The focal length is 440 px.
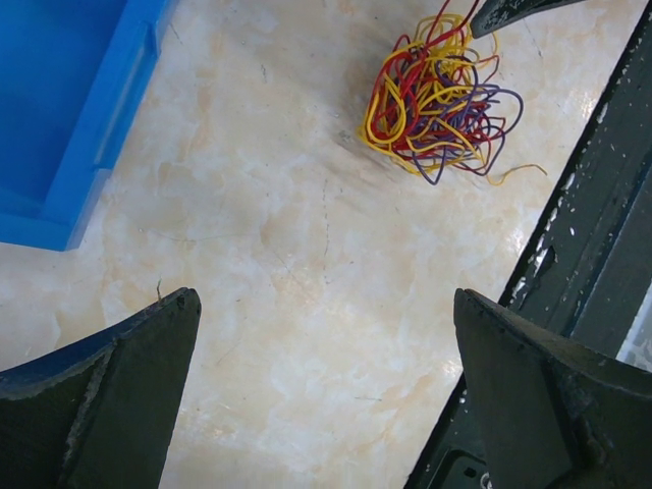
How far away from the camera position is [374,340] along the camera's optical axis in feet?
1.00

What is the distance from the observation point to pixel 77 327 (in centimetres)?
25.0

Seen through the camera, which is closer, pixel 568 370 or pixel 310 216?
pixel 568 370

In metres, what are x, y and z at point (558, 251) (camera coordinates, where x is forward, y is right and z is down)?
(0.344, 0.183, 0.005)

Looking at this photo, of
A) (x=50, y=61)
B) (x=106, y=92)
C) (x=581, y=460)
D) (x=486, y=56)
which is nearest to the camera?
(x=581, y=460)

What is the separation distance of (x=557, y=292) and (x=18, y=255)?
0.37 m

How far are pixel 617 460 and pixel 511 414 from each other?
3.9cm

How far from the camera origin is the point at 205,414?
0.27m

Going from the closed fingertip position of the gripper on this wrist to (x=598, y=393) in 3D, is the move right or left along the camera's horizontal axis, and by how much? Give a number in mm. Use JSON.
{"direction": "right", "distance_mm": 44}

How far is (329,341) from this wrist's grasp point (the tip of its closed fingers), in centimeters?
15.2

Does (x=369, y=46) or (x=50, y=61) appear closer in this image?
(x=50, y=61)

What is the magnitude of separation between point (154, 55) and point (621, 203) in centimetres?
36.4

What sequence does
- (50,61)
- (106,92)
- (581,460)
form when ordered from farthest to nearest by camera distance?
(50,61)
(106,92)
(581,460)

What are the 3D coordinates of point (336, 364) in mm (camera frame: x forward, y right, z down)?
(297, 7, 81)

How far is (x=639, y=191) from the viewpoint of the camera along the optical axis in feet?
1.18

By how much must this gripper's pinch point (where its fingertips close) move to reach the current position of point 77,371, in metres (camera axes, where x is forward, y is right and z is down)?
(-0.068, -0.046, 0.004)

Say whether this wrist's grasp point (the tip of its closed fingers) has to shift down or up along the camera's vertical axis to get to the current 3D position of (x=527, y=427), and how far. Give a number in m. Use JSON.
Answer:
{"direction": "down", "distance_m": 0.020}

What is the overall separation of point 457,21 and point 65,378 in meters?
0.32

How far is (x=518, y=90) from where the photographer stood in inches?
12.86

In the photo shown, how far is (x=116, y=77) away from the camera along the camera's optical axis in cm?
19.8

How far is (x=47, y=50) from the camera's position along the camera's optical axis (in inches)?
9.28

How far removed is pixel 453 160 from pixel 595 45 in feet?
0.60

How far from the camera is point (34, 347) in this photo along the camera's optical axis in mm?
244

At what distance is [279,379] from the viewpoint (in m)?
0.29

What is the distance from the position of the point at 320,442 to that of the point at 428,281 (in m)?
0.13

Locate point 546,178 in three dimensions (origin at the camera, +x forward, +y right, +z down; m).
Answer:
(0.339, 0.170, -0.051)

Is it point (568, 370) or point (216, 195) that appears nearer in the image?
point (568, 370)
